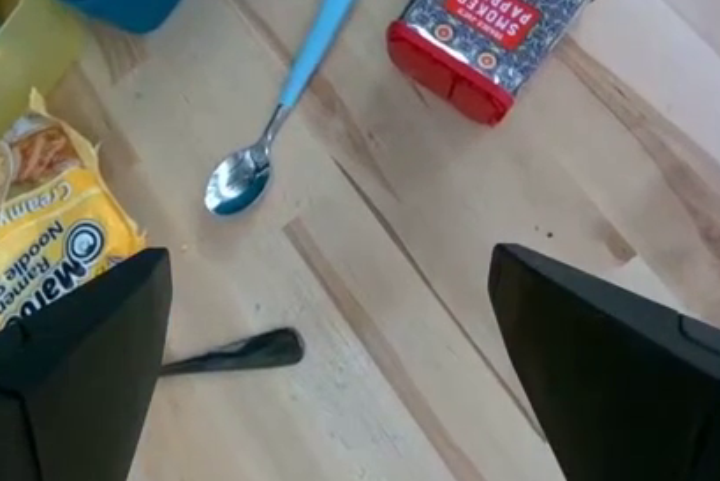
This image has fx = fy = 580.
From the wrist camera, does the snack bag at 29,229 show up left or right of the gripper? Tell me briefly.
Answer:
The answer is left.
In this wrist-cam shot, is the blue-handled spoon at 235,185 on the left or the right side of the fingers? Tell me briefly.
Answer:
From what I can see, left.
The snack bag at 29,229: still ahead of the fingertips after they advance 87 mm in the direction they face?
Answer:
Yes
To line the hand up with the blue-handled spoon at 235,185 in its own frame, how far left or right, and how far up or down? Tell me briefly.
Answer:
Go 39 mm to the left and 52 mm down.
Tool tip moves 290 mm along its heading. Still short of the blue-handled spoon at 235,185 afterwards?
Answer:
No
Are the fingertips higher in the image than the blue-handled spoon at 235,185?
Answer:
No.
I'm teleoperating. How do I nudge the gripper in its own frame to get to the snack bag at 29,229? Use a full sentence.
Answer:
Move the gripper 143 mm to the left, 71 mm down and 167 mm forward.
